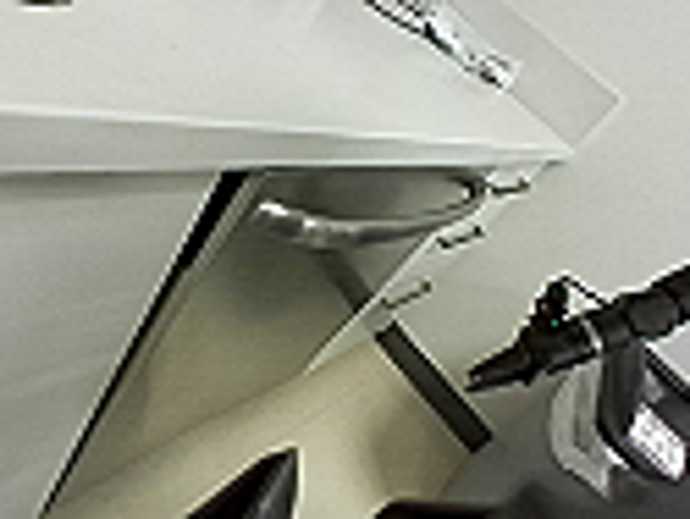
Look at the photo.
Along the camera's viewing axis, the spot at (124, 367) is 0.599 m out.
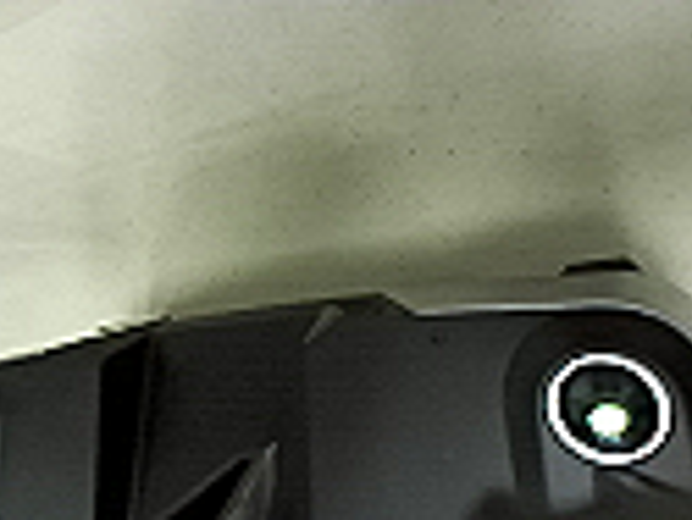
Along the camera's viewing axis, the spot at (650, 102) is 0.495 m out.
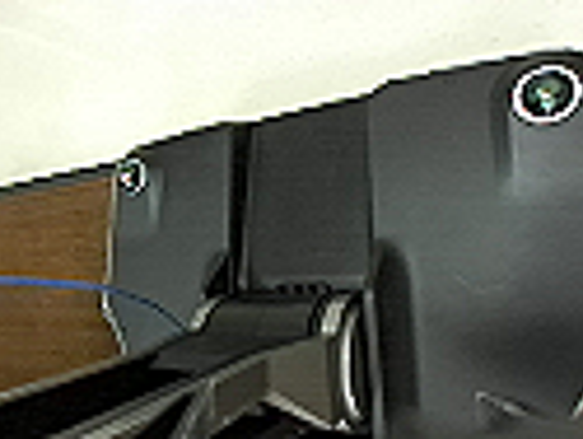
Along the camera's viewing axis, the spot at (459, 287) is 0.405 m out.
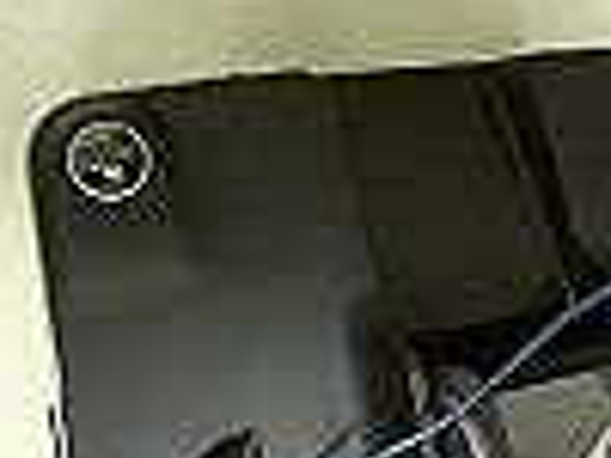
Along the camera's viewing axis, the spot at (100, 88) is 0.660 m out.
